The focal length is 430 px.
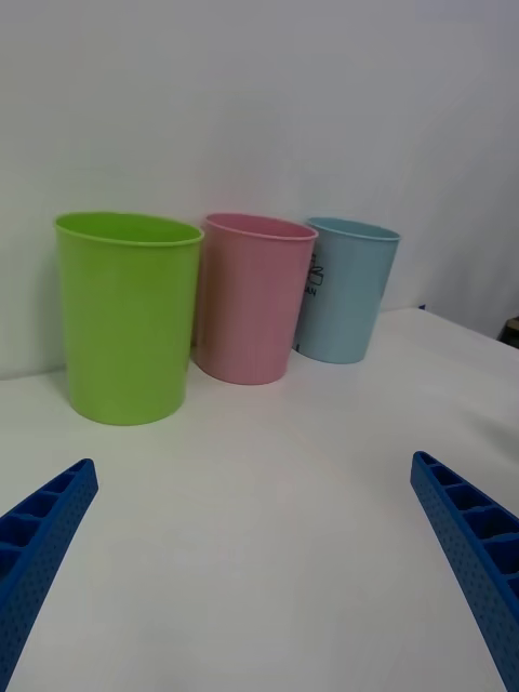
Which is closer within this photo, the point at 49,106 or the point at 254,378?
the point at 49,106

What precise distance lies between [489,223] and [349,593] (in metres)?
1.05

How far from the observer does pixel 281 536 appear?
378 millimetres

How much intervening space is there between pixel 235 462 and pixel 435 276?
2.661 ft

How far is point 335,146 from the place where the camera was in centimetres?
69.4

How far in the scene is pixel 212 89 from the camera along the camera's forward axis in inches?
20.99

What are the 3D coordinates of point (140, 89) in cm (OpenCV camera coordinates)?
(-13.5, -29.7, 48.3)

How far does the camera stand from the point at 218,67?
0.53 m

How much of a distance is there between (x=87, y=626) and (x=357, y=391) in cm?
45.3

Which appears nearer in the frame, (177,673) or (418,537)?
(177,673)

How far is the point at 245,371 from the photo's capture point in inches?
23.35

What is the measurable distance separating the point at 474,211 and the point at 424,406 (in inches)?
25.53

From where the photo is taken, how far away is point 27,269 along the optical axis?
19.66 inches

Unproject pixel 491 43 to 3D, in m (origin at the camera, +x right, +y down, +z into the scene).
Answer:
(0.438, -0.572, 0.791)

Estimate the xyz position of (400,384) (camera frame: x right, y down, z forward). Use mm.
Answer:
(226, 57, 673)

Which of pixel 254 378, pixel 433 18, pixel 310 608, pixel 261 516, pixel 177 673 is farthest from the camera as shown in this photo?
pixel 433 18

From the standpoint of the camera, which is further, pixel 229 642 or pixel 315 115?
pixel 315 115

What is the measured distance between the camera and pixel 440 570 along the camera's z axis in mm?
369

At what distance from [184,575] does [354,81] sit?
70.7 centimetres

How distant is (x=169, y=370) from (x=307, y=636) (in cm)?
29.1

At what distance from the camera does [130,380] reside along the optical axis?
46.4 centimetres

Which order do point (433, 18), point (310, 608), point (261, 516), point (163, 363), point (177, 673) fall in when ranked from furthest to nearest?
point (433, 18) > point (163, 363) > point (261, 516) > point (310, 608) > point (177, 673)

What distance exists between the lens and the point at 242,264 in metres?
0.53
